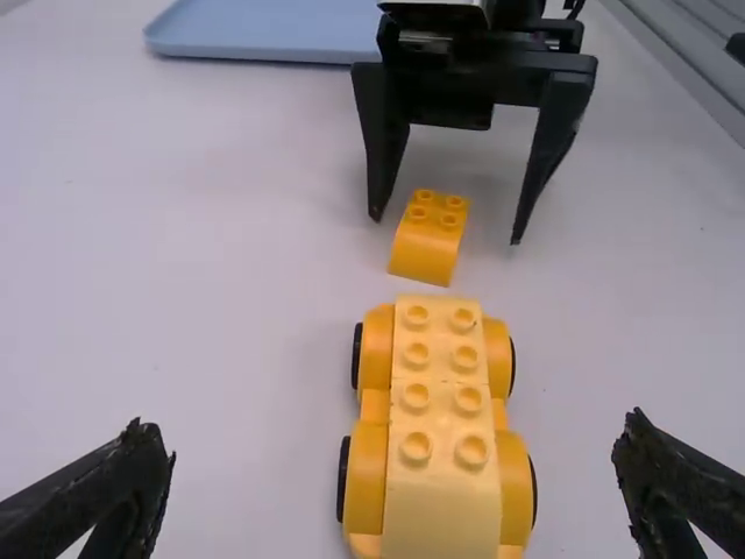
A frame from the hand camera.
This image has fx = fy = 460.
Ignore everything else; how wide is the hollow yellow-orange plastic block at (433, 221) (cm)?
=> 3.1 cm.
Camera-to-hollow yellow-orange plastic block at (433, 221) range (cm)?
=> 22.9 cm.
